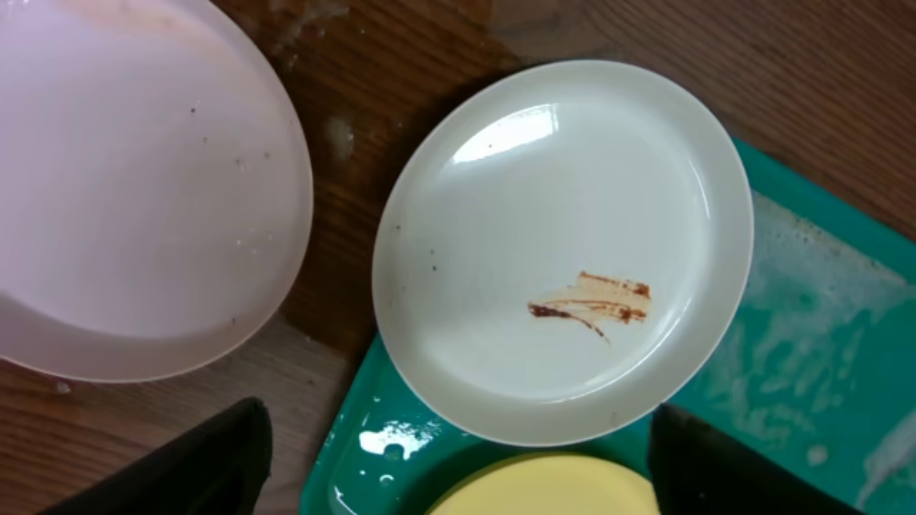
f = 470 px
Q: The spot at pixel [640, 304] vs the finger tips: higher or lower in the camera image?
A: higher
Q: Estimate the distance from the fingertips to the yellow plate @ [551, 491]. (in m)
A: 0.210
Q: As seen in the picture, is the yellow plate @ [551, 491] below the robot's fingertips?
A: yes
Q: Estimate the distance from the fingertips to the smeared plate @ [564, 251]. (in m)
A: 0.152
